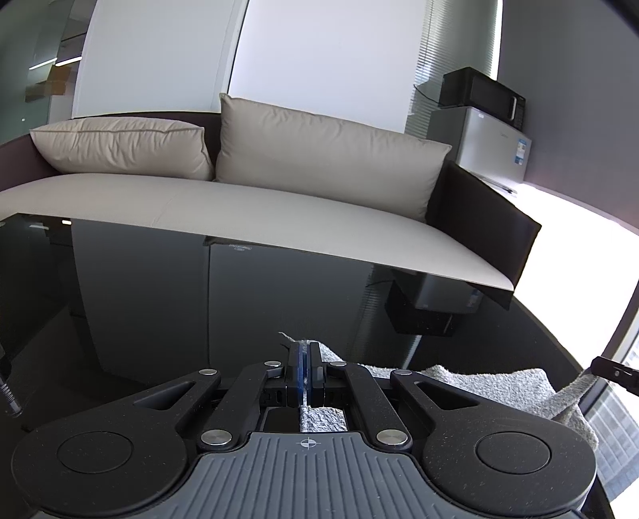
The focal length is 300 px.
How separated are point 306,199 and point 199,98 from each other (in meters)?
0.853

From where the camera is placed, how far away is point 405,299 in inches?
16.19

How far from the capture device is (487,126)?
3.804 feet

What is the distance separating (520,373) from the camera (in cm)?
26.8

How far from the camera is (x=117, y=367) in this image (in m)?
0.211

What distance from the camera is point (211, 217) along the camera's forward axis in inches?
27.14

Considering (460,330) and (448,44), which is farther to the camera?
(448,44)

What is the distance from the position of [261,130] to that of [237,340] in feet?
3.287

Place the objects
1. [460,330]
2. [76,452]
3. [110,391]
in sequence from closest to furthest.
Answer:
1. [76,452]
2. [110,391]
3. [460,330]

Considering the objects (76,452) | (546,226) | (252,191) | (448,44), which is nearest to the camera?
(76,452)

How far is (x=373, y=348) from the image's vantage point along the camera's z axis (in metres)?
0.302

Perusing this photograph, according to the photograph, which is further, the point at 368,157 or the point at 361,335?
the point at 368,157

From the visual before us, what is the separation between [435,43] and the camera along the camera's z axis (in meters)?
1.392

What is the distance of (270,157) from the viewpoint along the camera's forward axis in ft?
3.546

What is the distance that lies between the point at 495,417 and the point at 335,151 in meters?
1.144

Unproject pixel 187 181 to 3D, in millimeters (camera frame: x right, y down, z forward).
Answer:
(-433, -363, 1004)

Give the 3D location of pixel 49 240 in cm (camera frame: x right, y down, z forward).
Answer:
(-45.2, -7.0, 38.1)

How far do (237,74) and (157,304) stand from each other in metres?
1.410

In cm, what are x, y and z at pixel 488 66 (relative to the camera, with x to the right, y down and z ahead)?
(134.8, -156.9, 144.6)

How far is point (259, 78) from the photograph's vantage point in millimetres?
1226

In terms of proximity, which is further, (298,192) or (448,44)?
(448,44)

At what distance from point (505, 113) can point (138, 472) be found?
1.932 m

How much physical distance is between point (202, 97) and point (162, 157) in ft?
1.720
